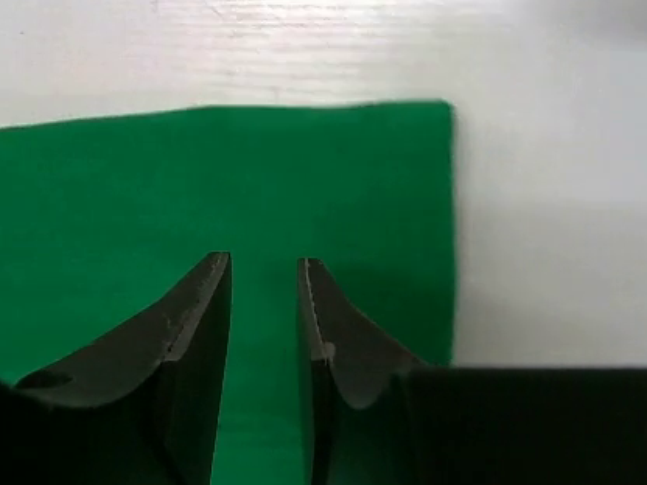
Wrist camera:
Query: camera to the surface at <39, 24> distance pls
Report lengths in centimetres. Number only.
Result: 20.8
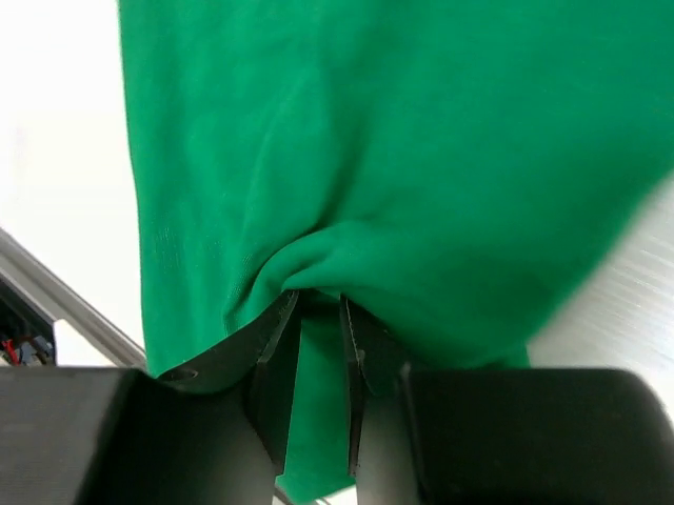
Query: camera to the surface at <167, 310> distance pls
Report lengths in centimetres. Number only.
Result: 19.7
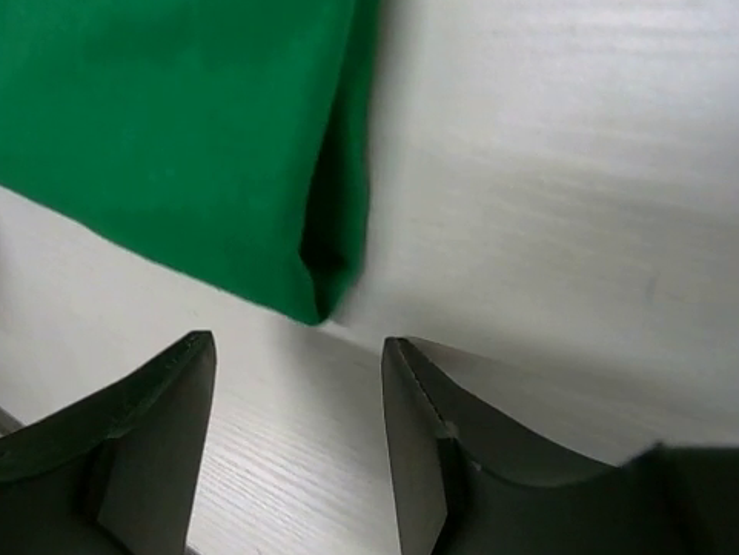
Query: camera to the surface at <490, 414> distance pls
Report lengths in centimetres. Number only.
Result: 9.7
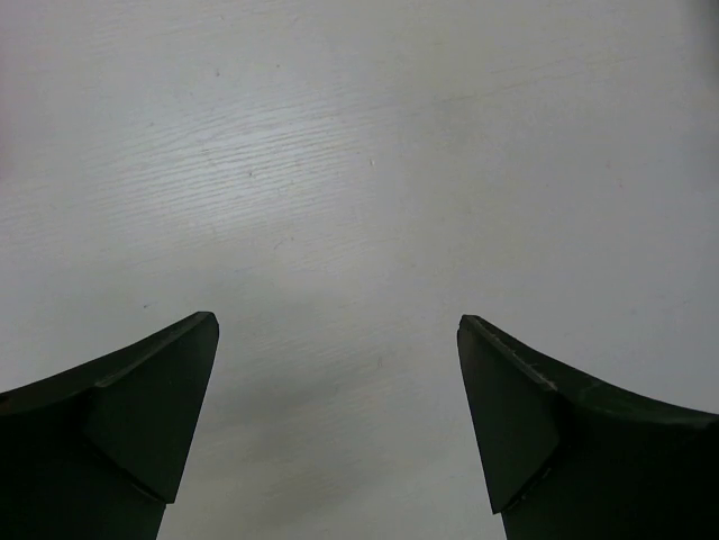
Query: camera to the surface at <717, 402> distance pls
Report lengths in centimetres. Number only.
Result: 41.2
